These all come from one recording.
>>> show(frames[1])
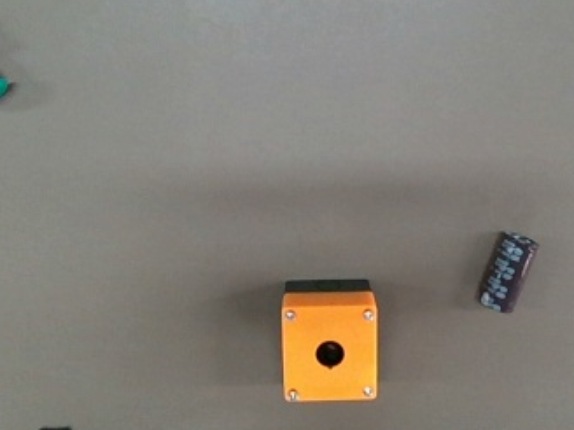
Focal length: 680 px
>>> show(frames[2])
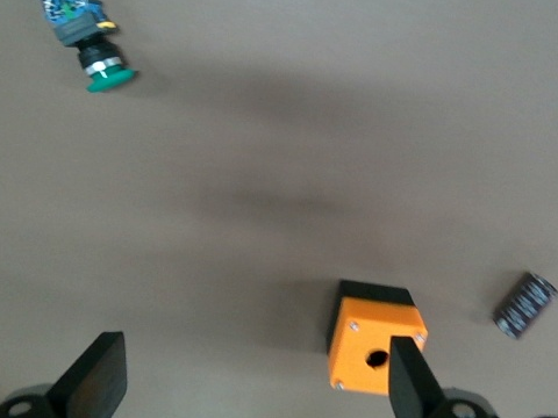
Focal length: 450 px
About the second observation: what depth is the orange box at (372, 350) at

403 mm

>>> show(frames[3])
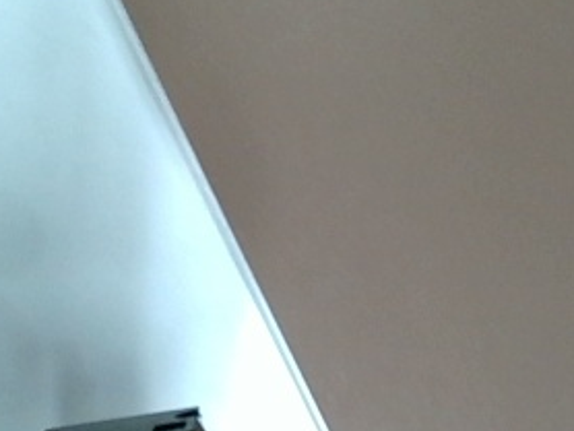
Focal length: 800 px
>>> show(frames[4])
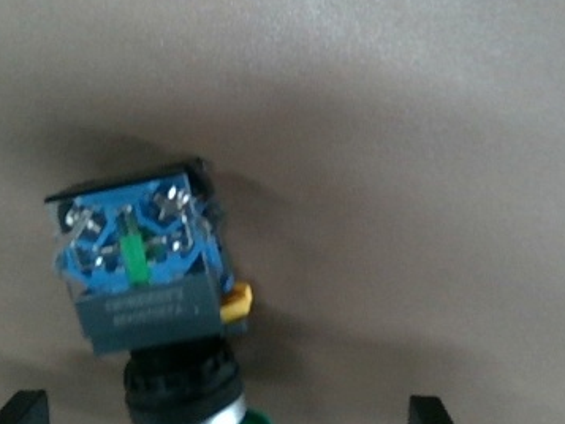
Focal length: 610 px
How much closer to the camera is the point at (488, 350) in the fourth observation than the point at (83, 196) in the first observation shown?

386 mm

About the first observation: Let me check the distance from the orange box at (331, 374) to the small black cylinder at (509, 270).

164 mm

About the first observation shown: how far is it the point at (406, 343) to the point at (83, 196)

296 mm

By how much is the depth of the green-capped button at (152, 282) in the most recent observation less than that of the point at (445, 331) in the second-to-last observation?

222 mm

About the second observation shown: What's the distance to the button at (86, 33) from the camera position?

331 mm

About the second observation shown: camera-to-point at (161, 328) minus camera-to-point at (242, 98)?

97 mm

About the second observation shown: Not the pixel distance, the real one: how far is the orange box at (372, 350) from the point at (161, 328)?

216 mm

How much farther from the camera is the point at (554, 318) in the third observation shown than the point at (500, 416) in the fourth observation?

191 mm

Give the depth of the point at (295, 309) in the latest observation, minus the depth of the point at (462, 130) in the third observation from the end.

-213 mm

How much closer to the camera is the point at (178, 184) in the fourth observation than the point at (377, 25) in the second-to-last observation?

245 mm

